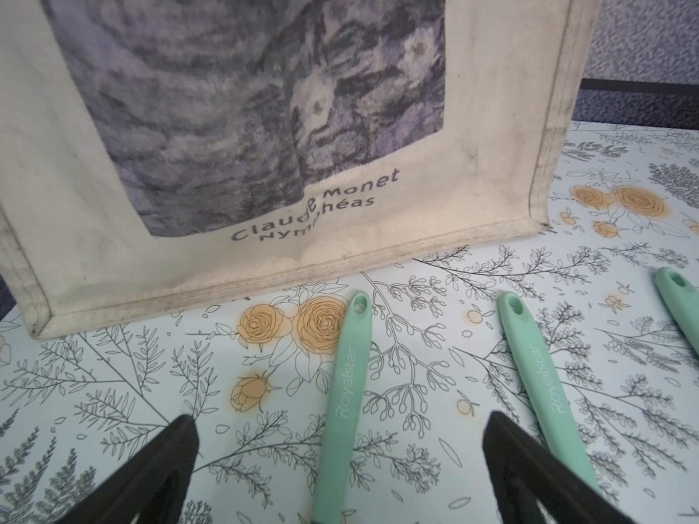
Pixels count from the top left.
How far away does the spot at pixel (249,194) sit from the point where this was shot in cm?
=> Its depth is about 12.7 cm.
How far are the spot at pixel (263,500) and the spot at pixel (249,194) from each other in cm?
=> Just about 13.1 cm.
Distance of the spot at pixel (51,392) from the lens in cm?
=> 15.7 cm or so.
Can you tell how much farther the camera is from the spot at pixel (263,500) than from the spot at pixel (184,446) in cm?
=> The spot at pixel (263,500) is farther by 4.9 cm.
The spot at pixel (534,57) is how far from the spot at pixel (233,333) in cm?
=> Roughly 23.0 cm.
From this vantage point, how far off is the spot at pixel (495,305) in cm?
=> I'd say 20.1 cm.
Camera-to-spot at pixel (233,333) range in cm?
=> About 18.2 cm.
